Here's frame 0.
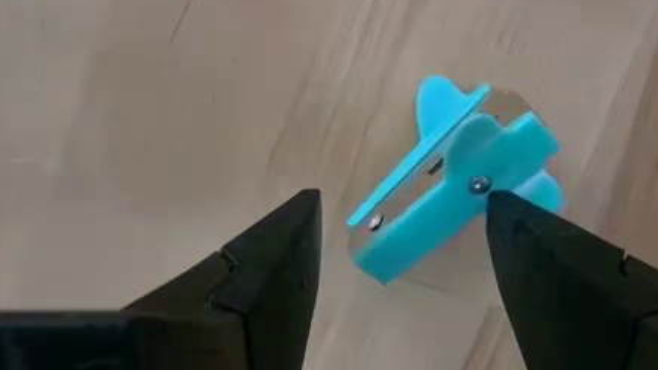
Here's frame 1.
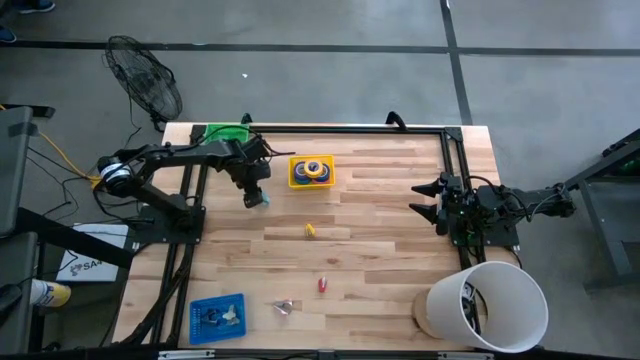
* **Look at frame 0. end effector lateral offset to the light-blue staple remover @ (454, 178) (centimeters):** 1.0 right
